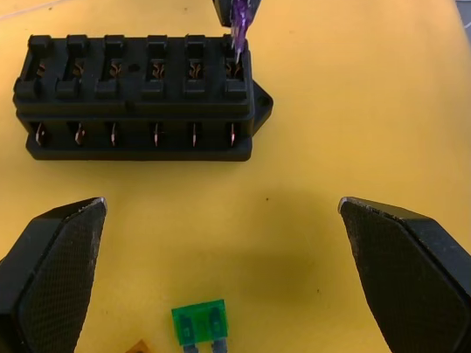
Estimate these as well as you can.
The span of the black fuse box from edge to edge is 47 millimeters.
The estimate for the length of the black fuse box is 96 millimeters.
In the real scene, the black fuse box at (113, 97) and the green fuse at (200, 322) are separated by 80 millimeters, point to point.
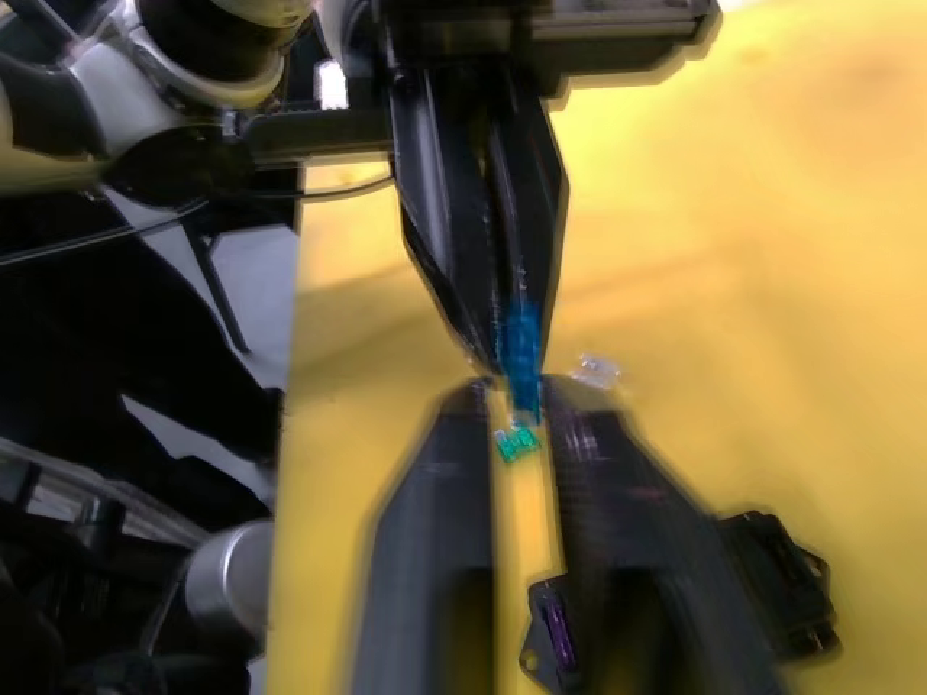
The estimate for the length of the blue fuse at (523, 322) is 20 millimeters.
